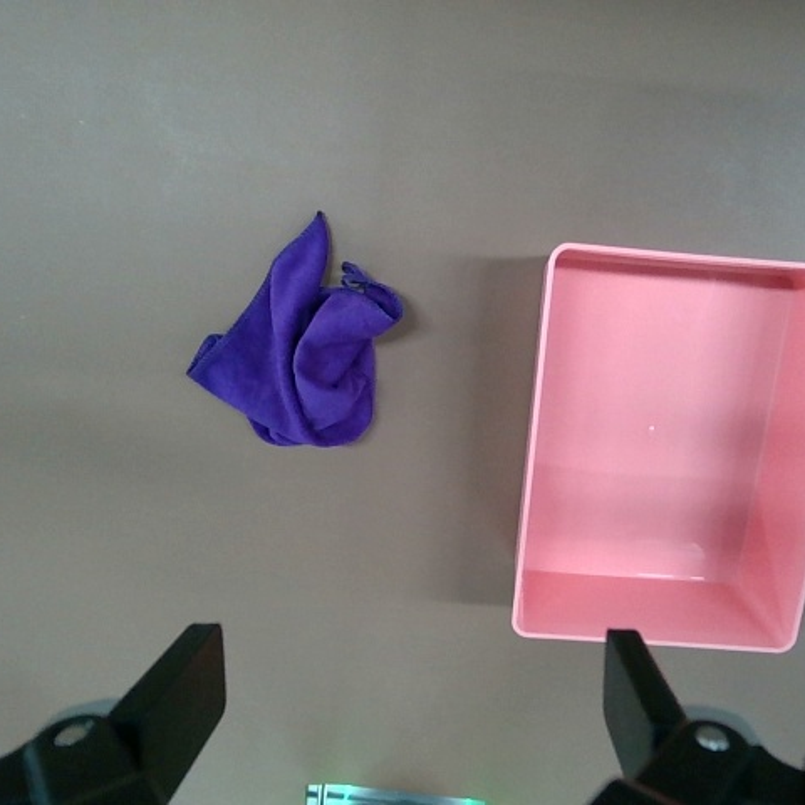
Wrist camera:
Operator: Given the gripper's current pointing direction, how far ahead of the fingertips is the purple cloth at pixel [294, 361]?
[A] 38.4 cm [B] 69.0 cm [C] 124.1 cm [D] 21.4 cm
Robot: [A] 38.4 cm
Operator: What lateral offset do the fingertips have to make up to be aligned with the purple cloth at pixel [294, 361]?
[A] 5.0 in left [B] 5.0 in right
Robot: [A] 5.0 in left
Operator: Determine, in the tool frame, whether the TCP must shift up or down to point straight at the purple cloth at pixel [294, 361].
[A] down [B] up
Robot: [B] up
